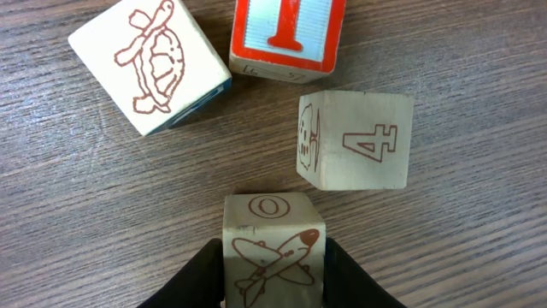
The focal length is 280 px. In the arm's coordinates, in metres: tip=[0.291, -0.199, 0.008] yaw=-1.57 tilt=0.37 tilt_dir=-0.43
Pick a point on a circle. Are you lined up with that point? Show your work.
Circle: at (268, 206)
Going straight down, the gripper lands at: (271, 253)
Gap right in the picture ≈ -0.001 m
Gap up in the picture ≈ 0.016 m
Picture right, in the arm's axes = (cos(yaw), sin(yaw)) = (cos(-1.57), sin(-1.57)) = (0.001, -1.000)
Picture up, in the arm's axes = (-sin(yaw), cos(yaw)) = (1.000, 0.001)
Move = gap right × picture right + gap up × picture up = -0.001 × (0.001, -1.000) + 0.016 × (1.000, 0.001) = (0.016, 0.001) m
Goal = tip + move = (0.291, -0.199) + (0.016, 0.001) = (0.307, -0.198) m
Distance to move = √(0.016² + 0.001²) = 0.016 m
Lined up (within 0.02 m)? 0.016 < 0.02, so yes
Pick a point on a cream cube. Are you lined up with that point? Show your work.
Cream cube: at (354, 123)
Going straight down, the gripper lands at: (271, 253)
Gap right in the picture ≈ 0.023 m
Gap up in the picture ≈ 0.045 m
Picture right, in the arm's axes = (cos(yaw), sin(yaw)) = (cos(-1.57), sin(-1.57)) = (0.001, -1.000)
Picture up, in the arm's axes = (-sin(yaw), cos(yaw)) = (1.000, 0.001)
Move = gap right × picture right + gap up × picture up = 0.023 × (0.001, -1.000) + 0.045 × (1.000, 0.001) = (0.045, -0.023) m
Goal = tip + move = (0.291, -0.199) + (0.045, -0.023) = (0.336, -0.222) m
Distance to move = √(0.045² + (-0.023)²) = 0.051 m
Lined up (within 0.02 m)? 0.051 ≥ 0.02, so no
